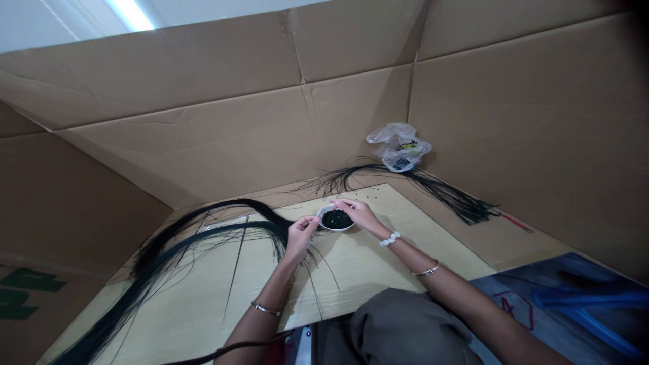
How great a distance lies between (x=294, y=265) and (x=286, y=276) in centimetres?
2.8

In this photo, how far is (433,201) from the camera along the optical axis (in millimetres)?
488

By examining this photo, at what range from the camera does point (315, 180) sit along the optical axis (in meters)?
0.71

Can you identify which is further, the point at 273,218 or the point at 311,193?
the point at 311,193

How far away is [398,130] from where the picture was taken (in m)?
0.54

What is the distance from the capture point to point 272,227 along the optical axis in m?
0.50

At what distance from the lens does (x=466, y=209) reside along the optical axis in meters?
0.43

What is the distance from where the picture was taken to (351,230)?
450 millimetres

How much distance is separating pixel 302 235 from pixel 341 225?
0.15 metres

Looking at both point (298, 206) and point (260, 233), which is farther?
point (298, 206)

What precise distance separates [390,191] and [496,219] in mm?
270

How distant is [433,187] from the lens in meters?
0.55

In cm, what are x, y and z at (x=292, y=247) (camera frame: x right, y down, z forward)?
(-6.5, 18.3, 34.2)

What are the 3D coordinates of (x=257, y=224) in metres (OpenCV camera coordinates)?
(-0.217, 0.182, 0.530)

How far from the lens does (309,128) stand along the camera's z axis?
585mm

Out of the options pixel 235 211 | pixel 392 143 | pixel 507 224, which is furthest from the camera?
pixel 392 143

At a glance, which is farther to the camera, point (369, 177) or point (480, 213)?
point (369, 177)

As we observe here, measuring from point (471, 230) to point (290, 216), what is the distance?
0.49 m

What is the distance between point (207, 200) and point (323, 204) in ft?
1.77

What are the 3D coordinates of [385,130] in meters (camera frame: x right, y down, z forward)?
(0.233, -0.264, 0.590)

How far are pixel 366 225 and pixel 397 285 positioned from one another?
0.526 ft

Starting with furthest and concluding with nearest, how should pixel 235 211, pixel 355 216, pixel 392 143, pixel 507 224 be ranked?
pixel 392 143 → pixel 235 211 → pixel 507 224 → pixel 355 216

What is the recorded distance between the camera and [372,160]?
726mm
